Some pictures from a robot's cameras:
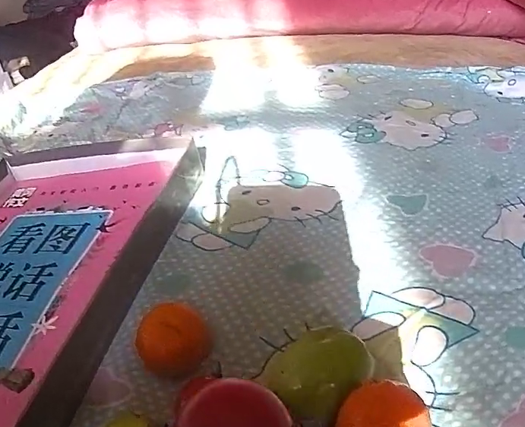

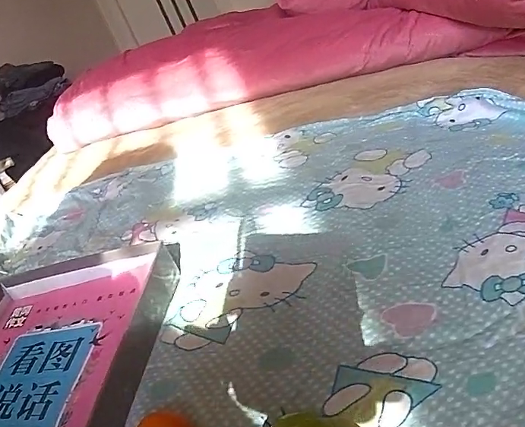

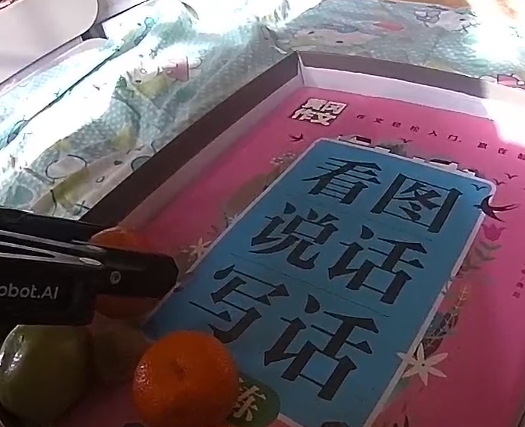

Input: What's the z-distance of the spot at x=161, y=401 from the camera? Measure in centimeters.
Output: About 14.2 centimeters
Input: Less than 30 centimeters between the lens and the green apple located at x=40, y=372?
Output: Yes
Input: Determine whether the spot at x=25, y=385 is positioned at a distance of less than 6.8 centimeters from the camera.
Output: No
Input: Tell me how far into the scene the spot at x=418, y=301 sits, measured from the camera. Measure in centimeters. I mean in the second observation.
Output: About 29.3 centimeters
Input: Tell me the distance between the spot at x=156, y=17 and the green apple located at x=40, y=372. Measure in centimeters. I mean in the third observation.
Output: About 53.4 centimeters
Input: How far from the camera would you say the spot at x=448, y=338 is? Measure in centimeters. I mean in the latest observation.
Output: About 16.7 centimeters
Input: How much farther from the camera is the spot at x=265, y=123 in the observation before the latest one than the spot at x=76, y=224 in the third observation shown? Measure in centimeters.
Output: 44.9 centimeters
